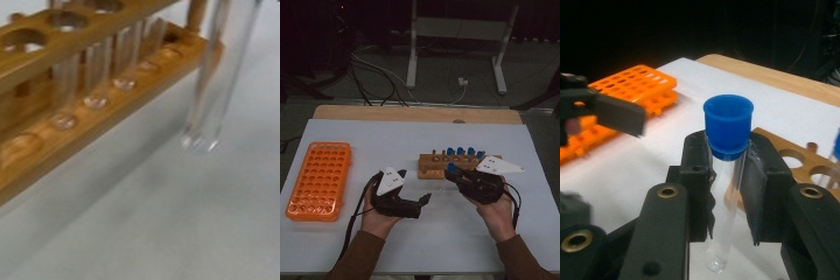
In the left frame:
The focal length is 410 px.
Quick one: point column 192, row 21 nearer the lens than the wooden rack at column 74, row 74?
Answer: no
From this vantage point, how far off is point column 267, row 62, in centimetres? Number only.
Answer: 37.2
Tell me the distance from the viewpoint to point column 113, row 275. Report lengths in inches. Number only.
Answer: 8.2
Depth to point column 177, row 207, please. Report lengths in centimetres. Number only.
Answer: 24.4
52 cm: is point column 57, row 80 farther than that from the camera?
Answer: no
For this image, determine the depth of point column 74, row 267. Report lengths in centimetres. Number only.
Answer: 20.6
